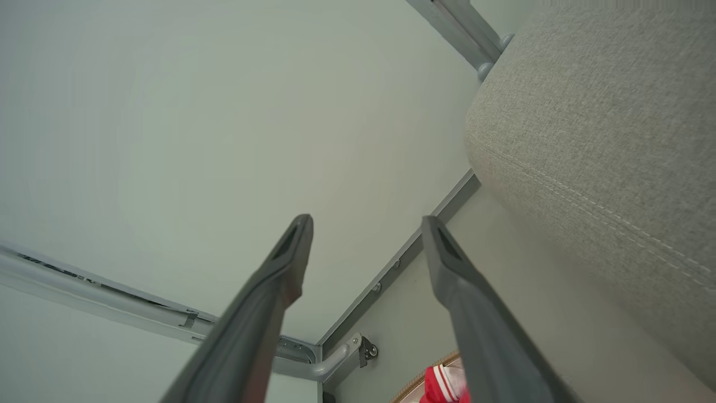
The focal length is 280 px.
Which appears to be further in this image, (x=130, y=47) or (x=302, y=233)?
(x=130, y=47)

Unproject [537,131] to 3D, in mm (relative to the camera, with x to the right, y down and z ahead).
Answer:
(165, -63, 249)

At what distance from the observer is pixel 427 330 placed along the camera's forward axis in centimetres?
67.7

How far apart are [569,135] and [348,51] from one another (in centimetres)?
46.6

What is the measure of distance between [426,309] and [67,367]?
2.568ft

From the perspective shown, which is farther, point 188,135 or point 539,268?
point 188,135

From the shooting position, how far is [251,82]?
1.839 ft

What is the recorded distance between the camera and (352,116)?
0.616 meters

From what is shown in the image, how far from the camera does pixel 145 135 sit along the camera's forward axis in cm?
57.1

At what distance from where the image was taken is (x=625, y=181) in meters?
0.173

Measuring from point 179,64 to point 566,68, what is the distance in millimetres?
626

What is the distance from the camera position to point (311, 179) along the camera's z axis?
671 mm

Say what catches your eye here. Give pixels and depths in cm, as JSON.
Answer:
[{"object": "seat", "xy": [604, 112], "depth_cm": 19.3}]

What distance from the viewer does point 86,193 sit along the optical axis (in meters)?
0.602

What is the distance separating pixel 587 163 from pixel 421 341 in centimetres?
60.8

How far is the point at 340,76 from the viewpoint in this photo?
57.8cm

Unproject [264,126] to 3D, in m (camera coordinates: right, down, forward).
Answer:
(-0.206, -0.162, 0.602)

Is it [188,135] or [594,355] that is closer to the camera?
[594,355]
